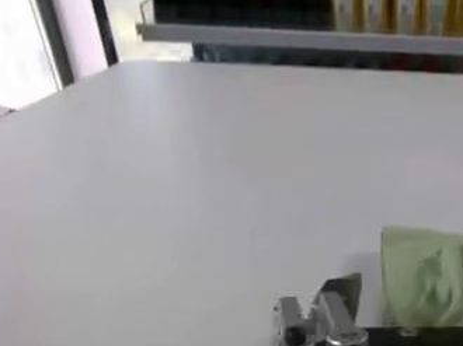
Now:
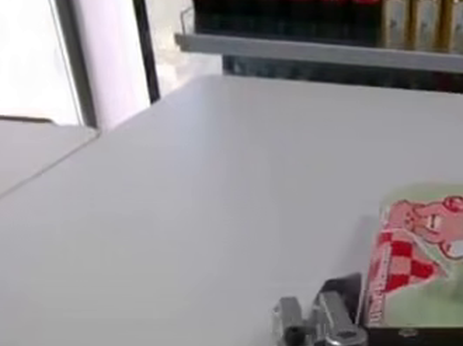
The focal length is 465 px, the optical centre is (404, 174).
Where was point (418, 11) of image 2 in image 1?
out of view
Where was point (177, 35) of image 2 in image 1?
[138, 25]
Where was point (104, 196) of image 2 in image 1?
out of view
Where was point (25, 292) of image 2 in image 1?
out of view
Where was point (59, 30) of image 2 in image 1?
[40, 24]
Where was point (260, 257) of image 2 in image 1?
[112, 204]
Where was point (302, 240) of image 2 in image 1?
[153, 191]
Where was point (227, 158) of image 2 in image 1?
[118, 130]
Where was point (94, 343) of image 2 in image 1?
out of view
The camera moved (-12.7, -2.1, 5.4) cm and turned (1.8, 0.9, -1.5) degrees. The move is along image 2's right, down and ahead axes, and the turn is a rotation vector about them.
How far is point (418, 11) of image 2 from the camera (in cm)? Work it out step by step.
In image 1: out of view, so can't triangulate
Estimated depth ≈ 102.5 cm
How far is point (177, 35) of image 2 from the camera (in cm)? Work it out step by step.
In image 1: (138, 25)
Lens distortion: small
With the camera's turn undone = (138, 25) rotated by (-1.8, -0.9, 1.5) degrees = (135, 33)
Shift in x = 135 − 177 = -42 px
Pixels from centre = 135 − 404 = -269 px
Depth = (focal length × move right − pixels from centre × move ahead) / shift = (465 × (-12.7) − (-269) × 5.4) / (-42) = (-5905.5 − (-1452.6)) / (-42) = -4452.9 / (-42) = 106.0 cm
